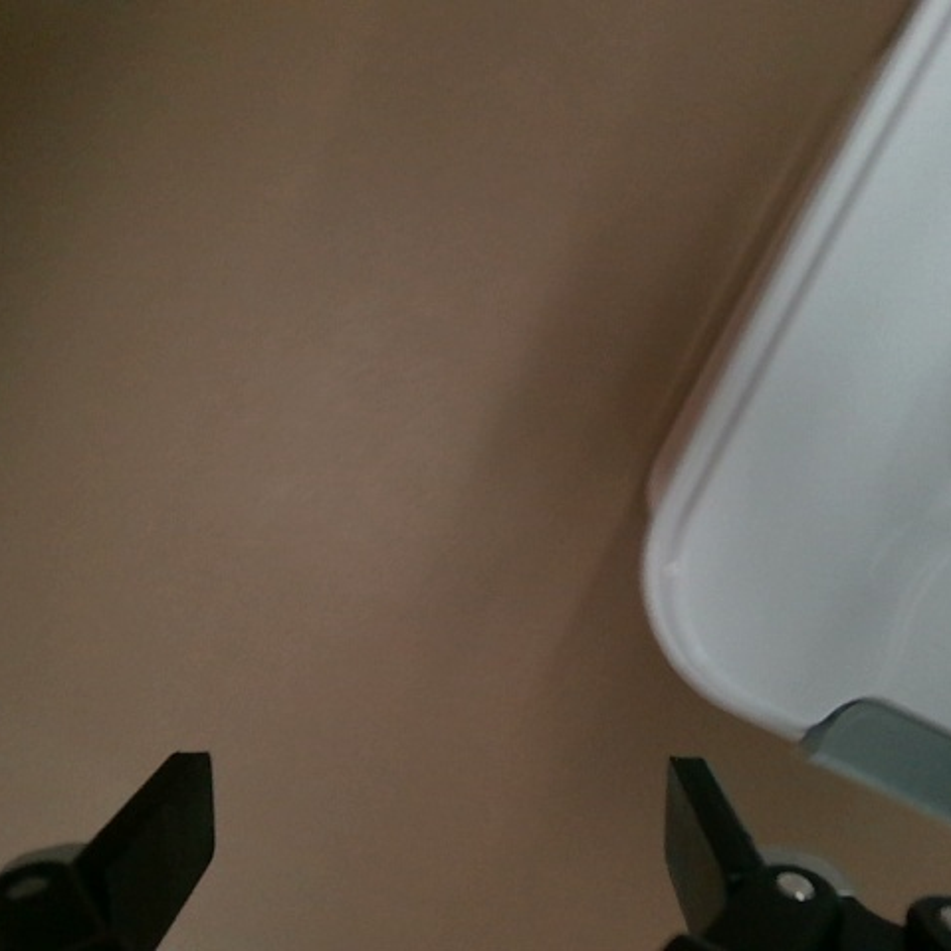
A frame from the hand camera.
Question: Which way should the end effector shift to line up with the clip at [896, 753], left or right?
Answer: The clip at [896, 753]? right.

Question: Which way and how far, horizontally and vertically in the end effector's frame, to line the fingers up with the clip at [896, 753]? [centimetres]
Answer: It's 15.5 centimetres right and 4.4 centimetres down.

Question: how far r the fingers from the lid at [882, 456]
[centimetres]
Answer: Something like 18.4 centimetres.

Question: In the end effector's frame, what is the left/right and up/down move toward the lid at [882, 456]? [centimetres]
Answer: Shift 14.2 centimetres right and 6.3 centimetres up.

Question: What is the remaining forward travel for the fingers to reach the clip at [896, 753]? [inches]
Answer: Close to 4.2 inches.

